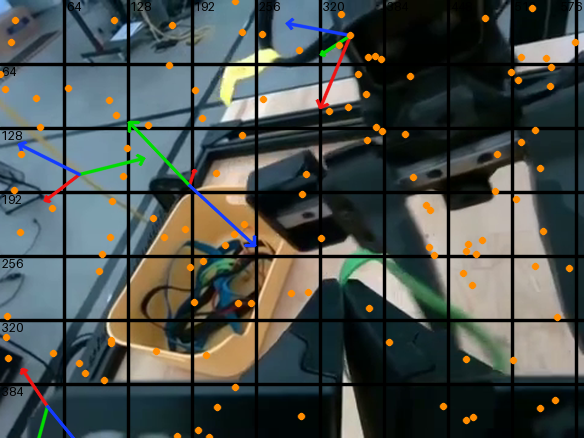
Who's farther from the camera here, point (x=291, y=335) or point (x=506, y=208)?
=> Point (x=506, y=208)
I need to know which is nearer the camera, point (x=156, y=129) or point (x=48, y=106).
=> Point (x=156, y=129)
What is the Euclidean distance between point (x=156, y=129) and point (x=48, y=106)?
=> About 1.75 meters
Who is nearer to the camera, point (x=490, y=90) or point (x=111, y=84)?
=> Point (x=490, y=90)
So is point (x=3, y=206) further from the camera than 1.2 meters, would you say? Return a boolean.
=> True
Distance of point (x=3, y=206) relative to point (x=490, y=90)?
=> About 3.22 meters
